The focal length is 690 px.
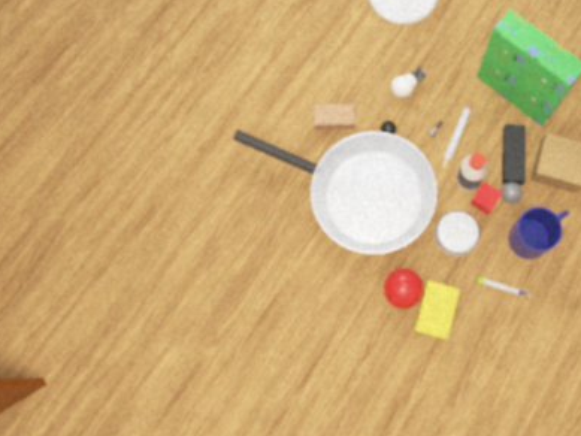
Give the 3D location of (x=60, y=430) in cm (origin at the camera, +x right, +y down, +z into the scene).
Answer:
(-38.7, 36.4, 132.6)

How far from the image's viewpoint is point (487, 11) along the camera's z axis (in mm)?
1408

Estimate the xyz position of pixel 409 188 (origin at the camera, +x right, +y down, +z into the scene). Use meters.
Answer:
(0.235, -0.057, 1.340)

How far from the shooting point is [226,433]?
4.230 feet

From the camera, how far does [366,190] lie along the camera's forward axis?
1350mm

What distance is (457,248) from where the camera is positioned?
1.27 metres

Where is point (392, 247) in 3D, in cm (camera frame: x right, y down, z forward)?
(19.1, 5.5, 128.7)

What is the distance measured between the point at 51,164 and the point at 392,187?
2.173 feet

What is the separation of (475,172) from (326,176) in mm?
296

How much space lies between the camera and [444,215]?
4.235ft

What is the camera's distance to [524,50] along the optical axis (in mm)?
1153

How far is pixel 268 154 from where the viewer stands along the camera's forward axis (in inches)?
52.62

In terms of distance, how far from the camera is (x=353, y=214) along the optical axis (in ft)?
4.40

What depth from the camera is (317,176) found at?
52.39 inches
